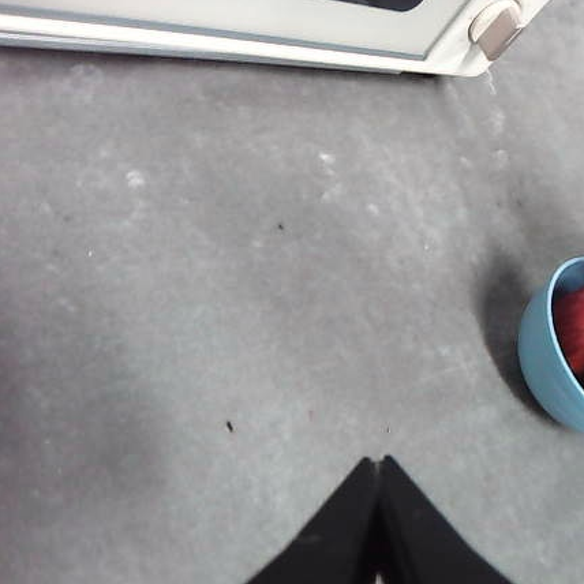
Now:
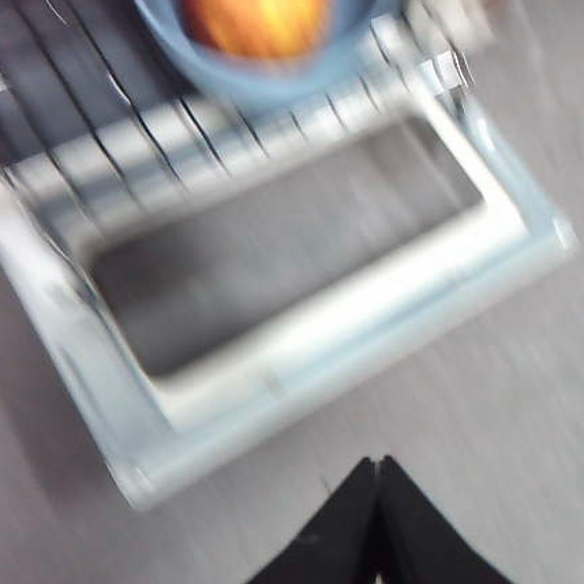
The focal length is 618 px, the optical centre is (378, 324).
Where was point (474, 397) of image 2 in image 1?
[399, 382]
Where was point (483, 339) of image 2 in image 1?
[417, 330]
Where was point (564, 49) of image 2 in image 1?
[518, 119]
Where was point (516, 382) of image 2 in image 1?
[440, 380]
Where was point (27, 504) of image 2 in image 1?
out of view
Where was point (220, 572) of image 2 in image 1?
[75, 490]
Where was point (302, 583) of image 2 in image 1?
on the gripper
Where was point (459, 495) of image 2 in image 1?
hidden
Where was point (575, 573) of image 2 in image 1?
out of view
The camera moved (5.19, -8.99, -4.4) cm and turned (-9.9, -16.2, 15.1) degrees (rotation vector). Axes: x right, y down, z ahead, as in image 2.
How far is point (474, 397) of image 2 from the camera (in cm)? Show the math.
In image 1: (399, 382)
Lens distortion: small
Without the rotation = (399, 382) rotated by (9.9, 16.2, -15.1) degrees = (580, 244)
Parallax in y = 244 - 397 = -153 px
Pixels from centre = 244 - 324 = -80 px
Depth = (focal length * move down - pixels from centre * move ahead) / parallax = (618 * (-8.99) - (-80) * (-4.4)) / (-153) = (-5555.82 - 352) / (-153) = -5907.82 / (-153) = 38.6 cm
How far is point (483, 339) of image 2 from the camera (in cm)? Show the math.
In image 1: (417, 330)
Lens distortion: small
Without the rotation = (417, 330) rotated by (9.9, 16.2, -15.1) degrees = (586, 184)
Parallax in y = 184 - 339 = -155 px
Pixels from centre = 184 - 324 = -140 px
Depth = (focal length * move down - pixels from centre * move ahead) / parallax = (618 * (-8.99) - (-140) * (-4.4)) / (-155) = (-5555.82 - 616) / (-155) = -6171.82 / (-155) = 39.8 cm
